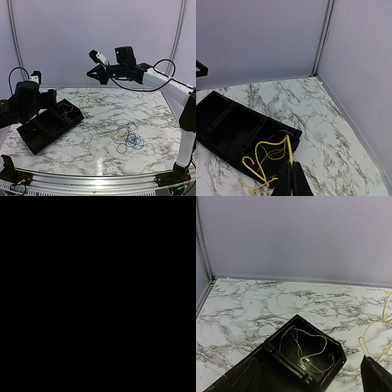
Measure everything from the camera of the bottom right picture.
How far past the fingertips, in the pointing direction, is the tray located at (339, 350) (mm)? 187 millimetres
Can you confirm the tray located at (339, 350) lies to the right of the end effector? Yes
